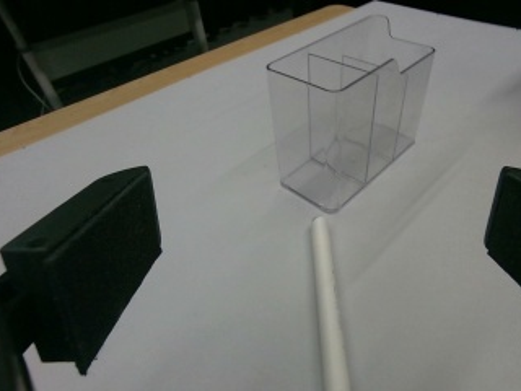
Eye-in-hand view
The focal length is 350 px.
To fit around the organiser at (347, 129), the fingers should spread 0.143 m.
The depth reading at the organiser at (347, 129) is 0.229 m.
